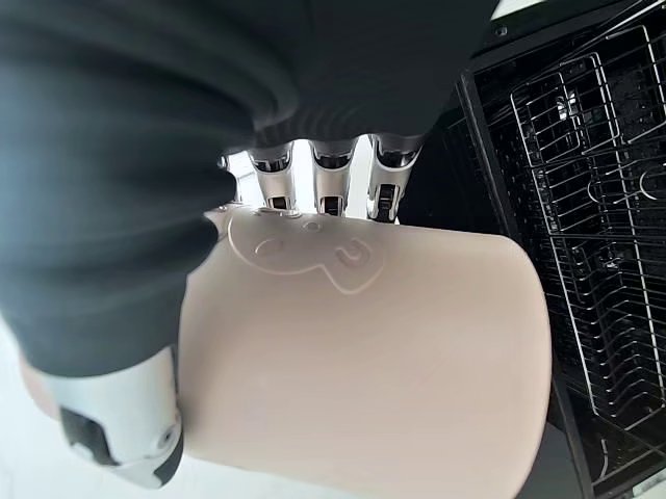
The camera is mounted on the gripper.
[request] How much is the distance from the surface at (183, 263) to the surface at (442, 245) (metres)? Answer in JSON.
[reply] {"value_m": 0.072}
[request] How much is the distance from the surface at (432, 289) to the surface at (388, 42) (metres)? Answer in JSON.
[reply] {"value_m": 0.061}
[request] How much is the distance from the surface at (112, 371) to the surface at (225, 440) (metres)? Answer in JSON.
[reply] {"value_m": 0.043}
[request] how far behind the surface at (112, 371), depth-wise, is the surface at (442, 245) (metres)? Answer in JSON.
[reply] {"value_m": 0.032}
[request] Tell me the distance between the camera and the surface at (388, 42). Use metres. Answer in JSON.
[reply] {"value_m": 0.056}
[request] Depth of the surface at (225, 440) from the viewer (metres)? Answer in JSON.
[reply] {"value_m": 0.094}
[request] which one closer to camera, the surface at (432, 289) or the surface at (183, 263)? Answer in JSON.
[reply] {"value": "surface at (183, 263)"}
